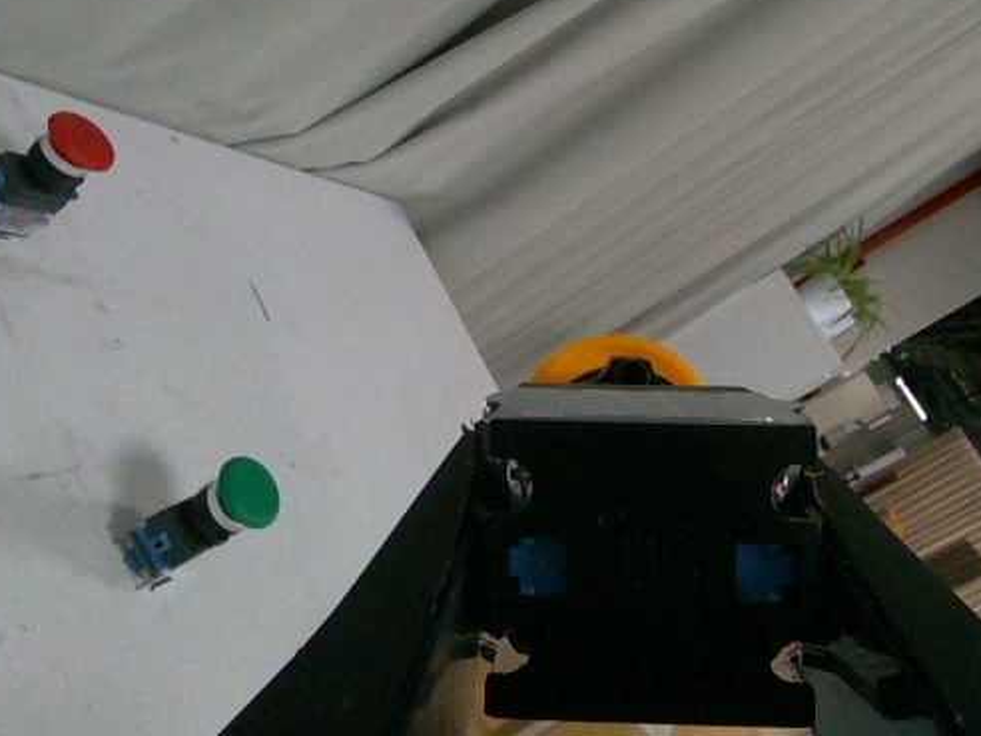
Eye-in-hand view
(1) Hey, how would you shift the red button at (82, 146) so it ends up where the green button at (246, 487) is? Use the camera's left/right, up/down and forward/back.
(1) left 0.10 metres, up 0.18 metres and back 0.03 metres
(2) right 0.10 metres, down 0.18 metres and back 0.03 metres
(3) left 0.10 metres, down 0.18 metres and back 0.03 metres
(4) right 0.10 metres, up 0.18 metres and back 0.03 metres
Solution: (2)
(2) Is the green button at (246, 487) slimmer than 0.02 metres?
(1) No
(2) Yes
Solution: (1)
